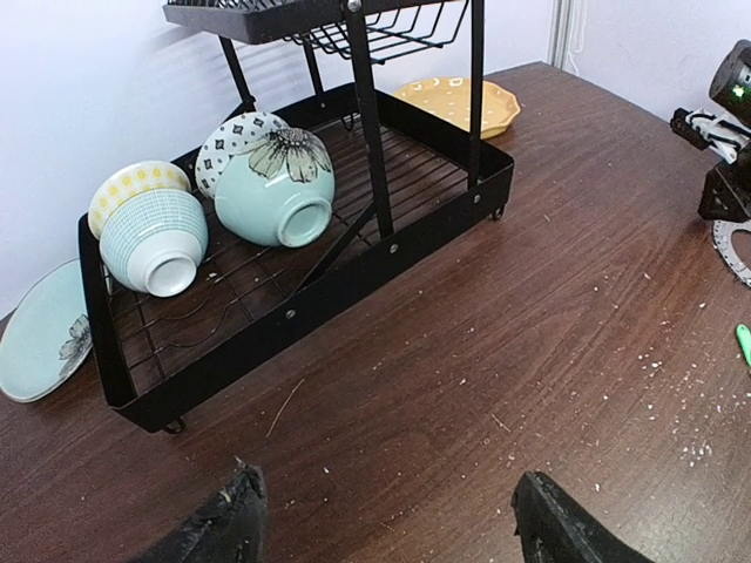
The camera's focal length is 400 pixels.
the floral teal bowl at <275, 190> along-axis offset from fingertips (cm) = 24
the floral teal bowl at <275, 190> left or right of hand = left
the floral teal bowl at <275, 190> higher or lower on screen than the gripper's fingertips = higher
